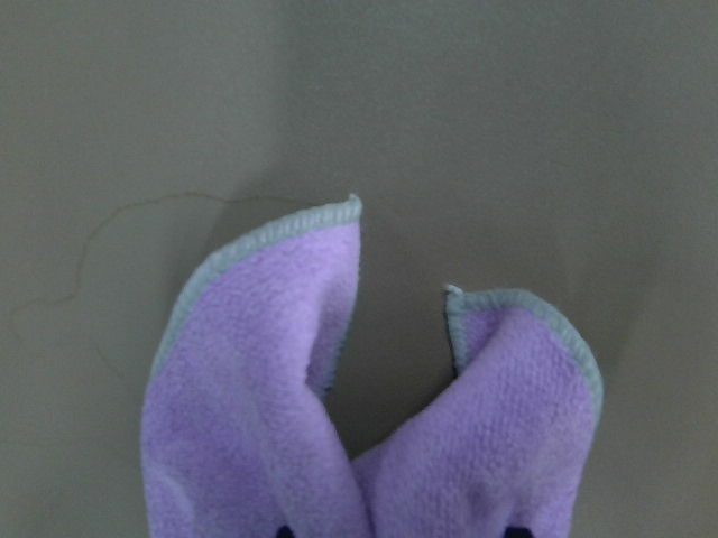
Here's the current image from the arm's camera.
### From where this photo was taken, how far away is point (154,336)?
Depth: 16.1 centimeters.

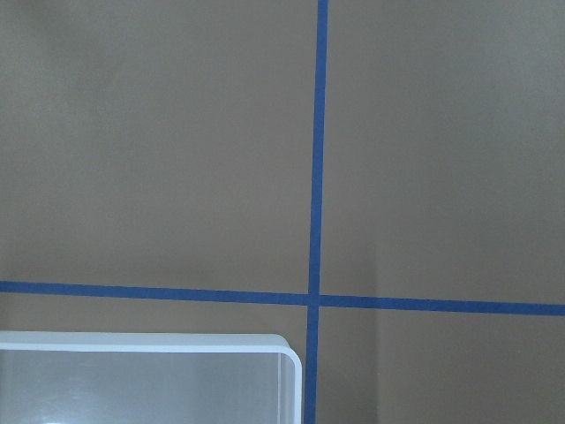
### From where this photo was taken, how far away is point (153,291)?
Depth: 37.3 centimeters.

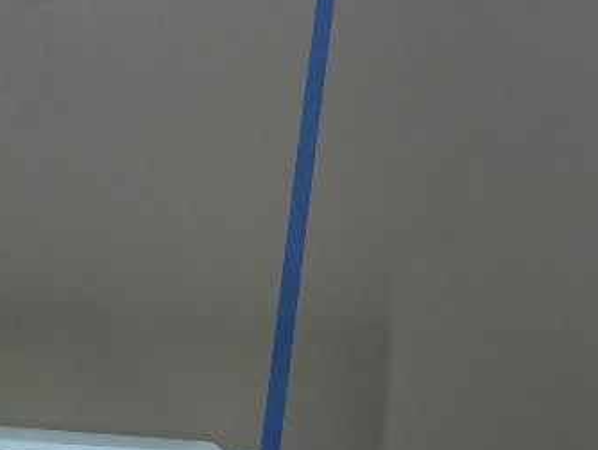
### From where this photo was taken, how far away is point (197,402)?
Depth: 45.1 centimeters.

